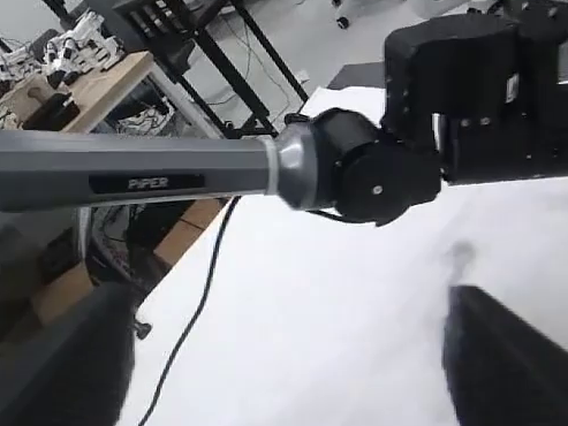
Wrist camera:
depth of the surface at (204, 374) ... 668 mm
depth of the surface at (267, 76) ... 3037 mm
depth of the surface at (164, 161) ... 365 mm
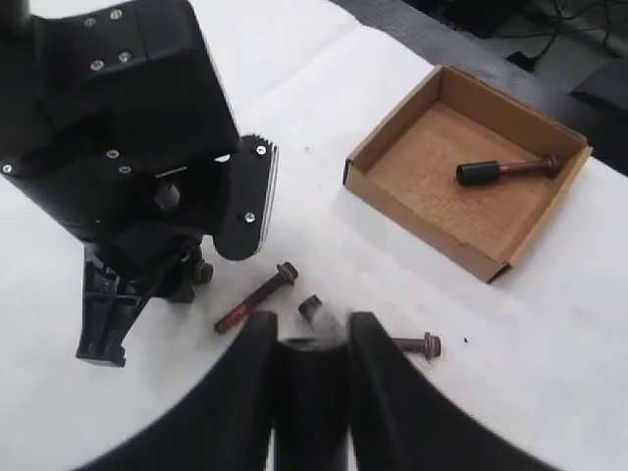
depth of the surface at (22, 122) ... 165 mm
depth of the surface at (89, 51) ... 164 mm
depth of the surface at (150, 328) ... 358 mm
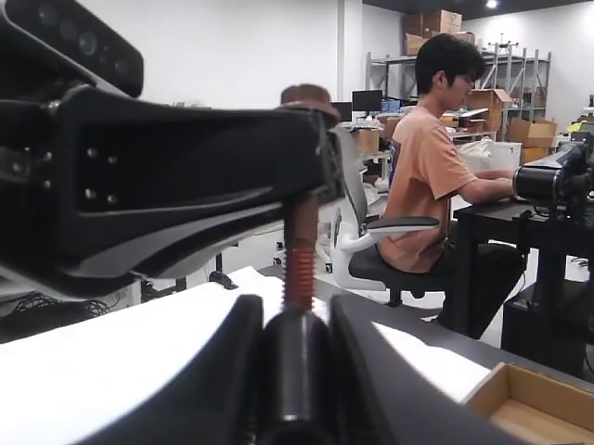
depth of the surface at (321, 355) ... 94 mm
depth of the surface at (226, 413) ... 68 mm
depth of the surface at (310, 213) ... 130 mm
